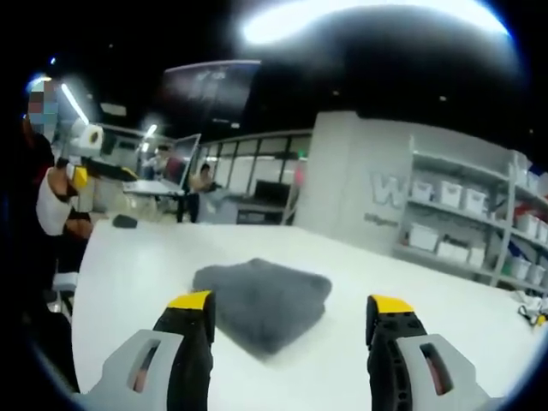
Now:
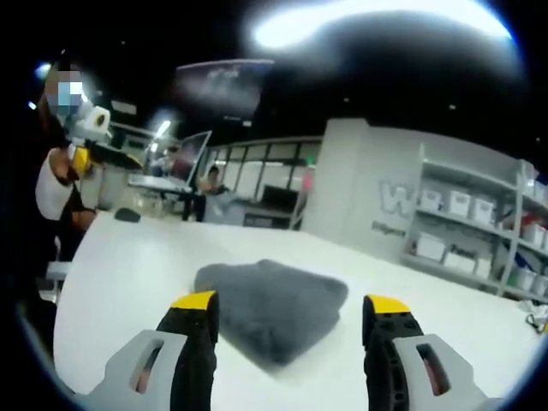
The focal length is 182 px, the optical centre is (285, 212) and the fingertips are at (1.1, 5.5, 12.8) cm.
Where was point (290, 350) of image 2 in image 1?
[279, 340]
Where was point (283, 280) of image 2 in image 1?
[274, 278]
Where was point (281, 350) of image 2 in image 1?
[270, 340]
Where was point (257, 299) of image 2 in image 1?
[249, 295]
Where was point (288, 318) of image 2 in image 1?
[275, 312]
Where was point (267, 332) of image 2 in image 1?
[257, 324]
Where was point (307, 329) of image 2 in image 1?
[293, 321]
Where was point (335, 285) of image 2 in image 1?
[319, 281]
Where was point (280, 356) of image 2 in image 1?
[269, 345]
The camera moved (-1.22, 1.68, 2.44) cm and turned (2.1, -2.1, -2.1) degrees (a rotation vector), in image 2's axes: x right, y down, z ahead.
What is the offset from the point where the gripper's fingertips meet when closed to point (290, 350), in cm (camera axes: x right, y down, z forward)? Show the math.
Same point in image 1: (279, 340)
Lens distortion: too large to triangulate
Estimated depth ~ 14.3 cm
Right of the camera ~ 0.6 cm
Down from the camera ~ 13.7 cm
Offset = (right, down, depth) - fingertips = (0.6, 13.7, 14.3) - (1.1, 5.5, 12.8) = (-0.5, 8.2, 1.5) cm
Between the fingers? no
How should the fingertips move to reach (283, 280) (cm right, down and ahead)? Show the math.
Same point in image 1: (274, 278)
Lens distortion: small
Without the rotation = (274, 278) rotated by (-2.1, 2.1, 2.1) degrees = (278, 285)
Parallax in x = 278 - 283 = -5 px, too small to triangulate
Estimated depth ~ 25.9 cm
Right of the camera ~ -0.2 cm
Down from the camera ~ 10.1 cm
Offset = (right, down, depth) - fingertips = (-0.2, 10.1, 25.9) - (1.1, 5.5, 12.8) = (-1.3, 4.6, 13.1) cm
Between the fingers? no
